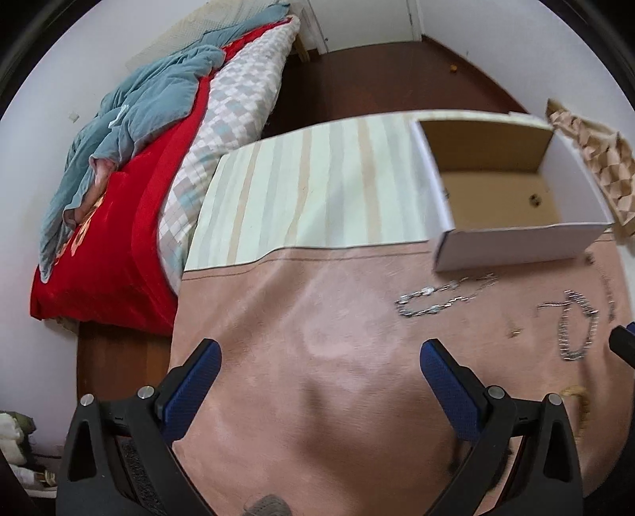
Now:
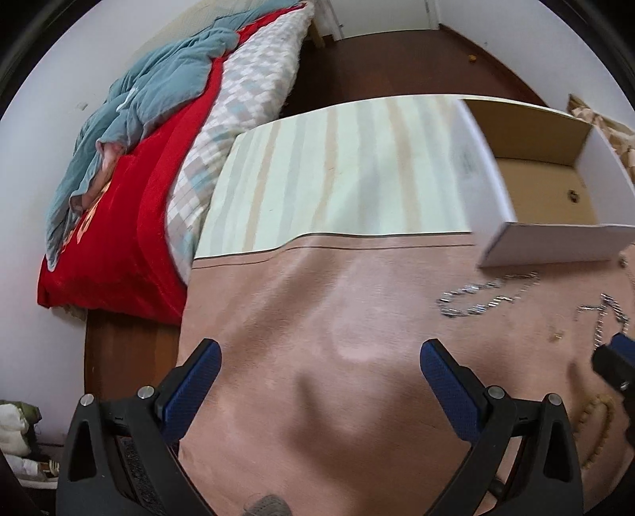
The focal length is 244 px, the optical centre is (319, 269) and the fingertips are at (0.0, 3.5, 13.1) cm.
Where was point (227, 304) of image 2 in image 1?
[213, 311]
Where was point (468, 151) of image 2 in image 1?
[421, 168]
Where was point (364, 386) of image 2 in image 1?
[333, 380]
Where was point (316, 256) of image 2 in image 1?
[289, 267]
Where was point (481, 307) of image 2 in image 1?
[436, 307]
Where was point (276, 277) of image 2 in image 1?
[255, 286]
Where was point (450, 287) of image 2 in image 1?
[408, 291]
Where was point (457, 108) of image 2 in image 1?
[412, 129]
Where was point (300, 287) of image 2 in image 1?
[275, 294]
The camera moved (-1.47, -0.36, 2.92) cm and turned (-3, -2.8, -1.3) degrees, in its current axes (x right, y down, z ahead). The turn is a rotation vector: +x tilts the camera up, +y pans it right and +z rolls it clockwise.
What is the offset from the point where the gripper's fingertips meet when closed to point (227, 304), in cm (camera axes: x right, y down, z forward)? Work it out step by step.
Match in image 1: (213, 311)
Lens distortion: small
Corrected for the turn = (213, 311) rotated by (3, 2.8, 1.3) degrees = (227, 295)
Disparity in y = 295 - 304 = -9 px, too small to triangulate
Estimated depth ≈ 22.1 cm
Right of the camera ≈ -8.9 cm
Down from the camera ≈ 3.3 cm
From the fingertips = (right, down, depth) - fingertips = (-8.9, 3.3, 22.1) - (0.0, 3.5, 13.1) = (-8.9, -0.2, 9.0) cm
If I closed now, would that point be between the fingertips? no
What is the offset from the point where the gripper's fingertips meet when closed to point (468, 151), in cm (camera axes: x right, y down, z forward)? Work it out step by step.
Match in image 1: (421, 168)
Lens distortion: too large to triangulate
Estimated depth ≈ 14.0 cm
Right of the camera ≈ 11.0 cm
Down from the camera ≈ -8.7 cm
From the fingertips = (right, down, depth) - fingertips = (11.0, -8.7, 14.0) - (0.0, 3.5, 13.1) = (11.0, -12.2, 0.9) cm
If I closed now, would that point be between the fingertips? no
